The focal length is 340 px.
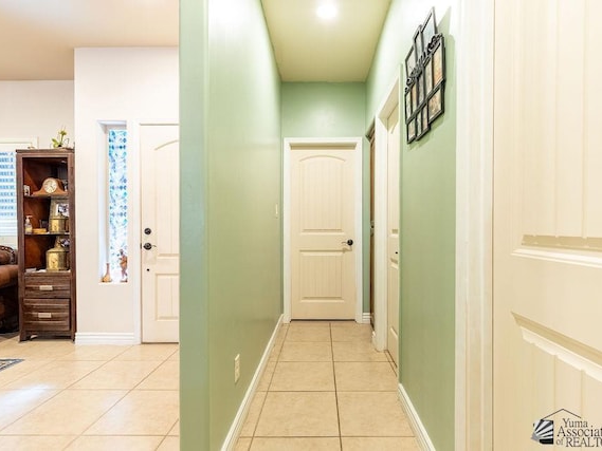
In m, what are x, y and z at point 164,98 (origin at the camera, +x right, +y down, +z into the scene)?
(-1.31, -1.21, 3.20)

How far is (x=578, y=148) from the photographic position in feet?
2.52

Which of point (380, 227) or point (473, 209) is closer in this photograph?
point (473, 209)

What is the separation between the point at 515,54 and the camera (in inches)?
38.8

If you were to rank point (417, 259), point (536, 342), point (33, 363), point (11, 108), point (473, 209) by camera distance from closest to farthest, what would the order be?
point (536, 342)
point (473, 209)
point (417, 259)
point (33, 363)
point (11, 108)

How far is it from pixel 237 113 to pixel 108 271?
2.42m

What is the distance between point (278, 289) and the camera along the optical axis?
368cm

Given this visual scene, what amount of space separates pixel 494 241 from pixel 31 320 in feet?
13.1

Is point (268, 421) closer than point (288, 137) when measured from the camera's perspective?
Yes

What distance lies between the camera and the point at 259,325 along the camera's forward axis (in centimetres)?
251

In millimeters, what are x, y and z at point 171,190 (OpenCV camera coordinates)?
(-1246, -336, 3224)

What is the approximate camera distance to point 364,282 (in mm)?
3910

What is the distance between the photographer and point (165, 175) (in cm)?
323

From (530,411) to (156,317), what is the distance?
10.1ft

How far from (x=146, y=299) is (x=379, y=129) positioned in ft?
8.88

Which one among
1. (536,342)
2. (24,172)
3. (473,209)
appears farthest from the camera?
(24,172)

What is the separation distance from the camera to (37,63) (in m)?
3.47

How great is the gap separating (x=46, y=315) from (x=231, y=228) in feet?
9.08

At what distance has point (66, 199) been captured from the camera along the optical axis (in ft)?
11.5

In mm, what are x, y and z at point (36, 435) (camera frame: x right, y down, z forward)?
(-1426, 1134, 1786)

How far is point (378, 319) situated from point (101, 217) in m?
2.80

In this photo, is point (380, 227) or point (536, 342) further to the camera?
point (380, 227)

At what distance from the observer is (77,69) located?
10.4 feet
